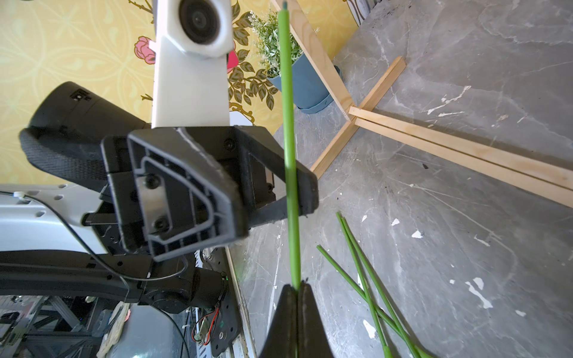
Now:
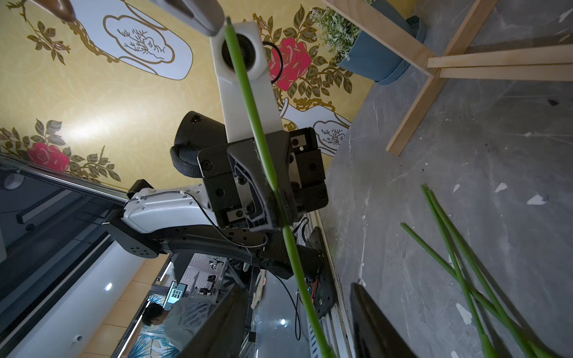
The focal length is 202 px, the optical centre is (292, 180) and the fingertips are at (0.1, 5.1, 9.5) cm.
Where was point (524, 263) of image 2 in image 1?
[410, 282]
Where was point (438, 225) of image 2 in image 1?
[350, 249]
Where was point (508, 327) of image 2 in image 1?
[402, 336]
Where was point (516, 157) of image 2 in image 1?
[405, 201]
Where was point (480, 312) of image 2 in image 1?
[381, 325]
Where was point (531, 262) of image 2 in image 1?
[414, 282]
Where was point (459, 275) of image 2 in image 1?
[366, 294]
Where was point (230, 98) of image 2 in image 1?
[173, 69]
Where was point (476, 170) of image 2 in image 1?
[378, 205]
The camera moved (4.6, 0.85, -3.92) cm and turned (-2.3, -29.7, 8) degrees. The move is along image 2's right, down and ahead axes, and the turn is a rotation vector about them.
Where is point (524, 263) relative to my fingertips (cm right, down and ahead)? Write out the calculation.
In image 1: (410, 282)
Lens distortion: small
Corrected for the turn = (410, 282) rotated by (2.3, 29.7, -8) degrees = (663, 304)
Shift in x = 663 - 524 = 139 px
Pixels from centre = 663 - 292 = 371 px
Depth = (focal length × move right - pixels from centre × move ahead) / shift = (202 × 4.6 - 371 × (-3.92)) / 139 = (929.2 - (-1454.32)) / 139 = 2383.52 / 139 = 17.1 cm
Right of the camera ≈ 19.8 cm
Down from the camera ≈ 6.6 cm
Offset = (right, down, depth) - fingertips = (19.8, 6.6, 17.1) - (0.1, 5.1, 9.5) = (19.7, 1.5, 7.6) cm
Between the fingers? no
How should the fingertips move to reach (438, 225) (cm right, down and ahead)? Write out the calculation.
In image 1: (350, 249)
Lens distortion: small
Corrected for the turn = (350, 249) rotated by (2.3, 29.7, -8) degrees = (511, 244)
Shift in x = 511 - 438 = 73 px
Pixels from centre = 511 - 292 = 219 px
Depth = (focal length × move right - pixels from centre × move ahead) / shift = (202 × 4.6 - 219 × (-3.92)) / 73 = (929.2 - (-858.48)) / 73 = 1787.68 / 73 = 24.5 cm
Right of the camera ≈ 17.7 cm
Down from the camera ≈ 5.1 cm
Offset = (right, down, depth) - fingertips = (17.7, 5.1, 24.5) - (0.1, 5.1, 9.5) = (17.6, 0.0, 15.0) cm
Between the fingers? no
